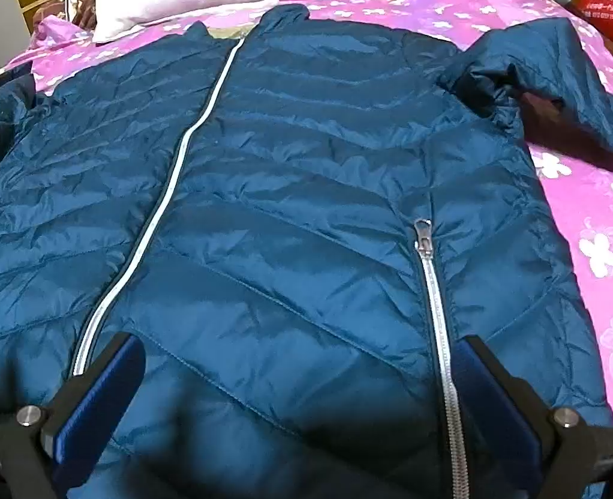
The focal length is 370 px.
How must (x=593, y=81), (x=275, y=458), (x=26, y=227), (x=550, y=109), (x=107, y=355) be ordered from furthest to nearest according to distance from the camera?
(x=550, y=109) > (x=593, y=81) > (x=26, y=227) > (x=275, y=458) > (x=107, y=355)

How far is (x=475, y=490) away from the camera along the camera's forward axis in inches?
4.70

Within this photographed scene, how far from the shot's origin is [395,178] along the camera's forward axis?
0.23 metres

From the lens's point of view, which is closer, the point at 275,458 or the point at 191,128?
the point at 275,458

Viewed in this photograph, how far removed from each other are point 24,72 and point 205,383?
2.000ft

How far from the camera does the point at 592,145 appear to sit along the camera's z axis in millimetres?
293

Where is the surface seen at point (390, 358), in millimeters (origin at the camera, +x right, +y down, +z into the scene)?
(38, 50, 160)

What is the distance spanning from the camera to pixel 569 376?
14.3 centimetres

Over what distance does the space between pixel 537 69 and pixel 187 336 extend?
32.0 centimetres

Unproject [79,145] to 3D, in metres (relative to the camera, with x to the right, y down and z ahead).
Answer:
(-0.226, -0.102, 0.306)

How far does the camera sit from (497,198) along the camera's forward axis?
0.707ft

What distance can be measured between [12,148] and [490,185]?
472 mm

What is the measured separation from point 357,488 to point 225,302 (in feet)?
0.35

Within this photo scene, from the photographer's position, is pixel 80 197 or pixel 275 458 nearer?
pixel 275 458

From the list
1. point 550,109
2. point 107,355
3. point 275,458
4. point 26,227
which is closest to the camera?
point 107,355

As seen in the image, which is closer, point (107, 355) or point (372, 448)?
point (107, 355)

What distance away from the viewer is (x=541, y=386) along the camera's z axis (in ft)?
0.47

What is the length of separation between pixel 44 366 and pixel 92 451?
12.0 centimetres

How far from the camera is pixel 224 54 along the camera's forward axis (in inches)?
16.20

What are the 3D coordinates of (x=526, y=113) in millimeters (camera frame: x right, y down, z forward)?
(241, -143, 327)

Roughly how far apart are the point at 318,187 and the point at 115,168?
0.550 ft

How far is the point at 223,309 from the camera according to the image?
17.3cm

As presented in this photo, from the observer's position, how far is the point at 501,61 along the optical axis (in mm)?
237
